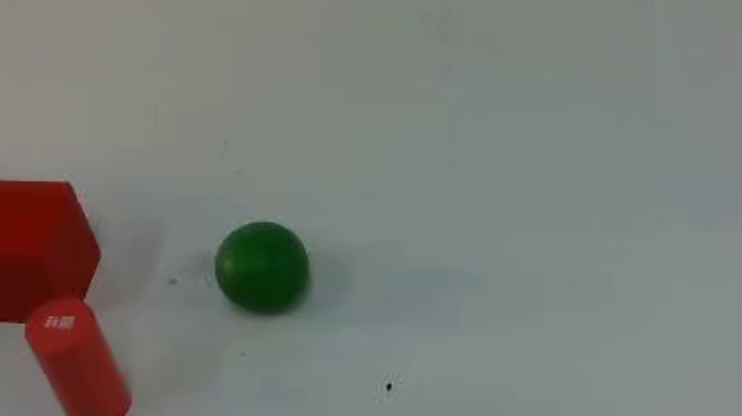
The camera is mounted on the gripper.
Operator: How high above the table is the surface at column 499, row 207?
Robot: Roughly 0.0 cm
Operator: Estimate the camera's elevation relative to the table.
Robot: Roughly 38.7 cm
